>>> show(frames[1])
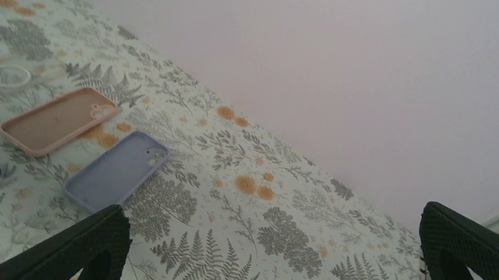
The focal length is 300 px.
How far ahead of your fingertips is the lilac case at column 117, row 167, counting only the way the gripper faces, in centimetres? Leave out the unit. 29.6
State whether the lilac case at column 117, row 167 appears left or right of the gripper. left
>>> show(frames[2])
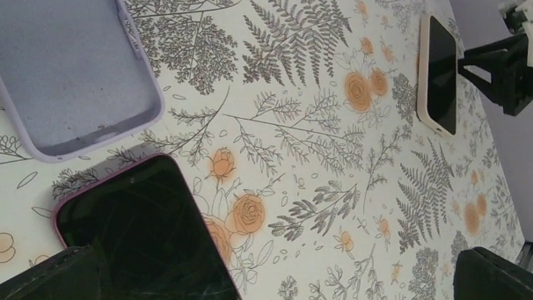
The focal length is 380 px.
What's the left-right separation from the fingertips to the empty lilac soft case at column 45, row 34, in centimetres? left 12.2
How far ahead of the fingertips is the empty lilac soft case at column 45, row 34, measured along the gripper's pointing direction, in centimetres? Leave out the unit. 12.8
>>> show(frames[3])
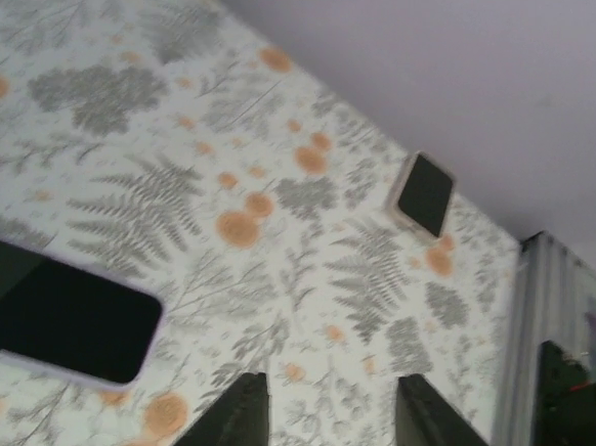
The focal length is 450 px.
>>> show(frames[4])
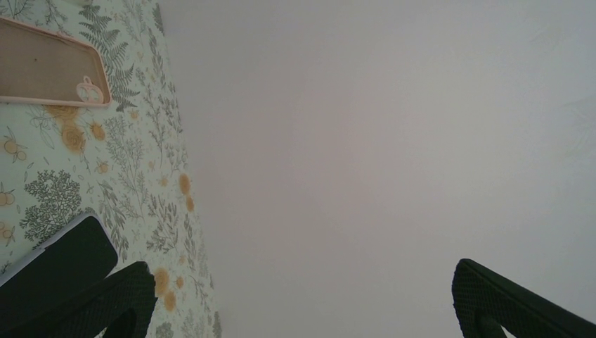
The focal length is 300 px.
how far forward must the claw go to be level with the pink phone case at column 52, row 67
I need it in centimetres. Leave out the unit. 25.5
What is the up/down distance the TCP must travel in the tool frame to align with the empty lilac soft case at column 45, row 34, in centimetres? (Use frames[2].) up 3.3
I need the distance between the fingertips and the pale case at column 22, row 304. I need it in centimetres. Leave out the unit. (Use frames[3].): 27.4
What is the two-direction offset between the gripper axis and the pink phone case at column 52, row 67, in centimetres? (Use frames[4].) left 27.0; up 3.6
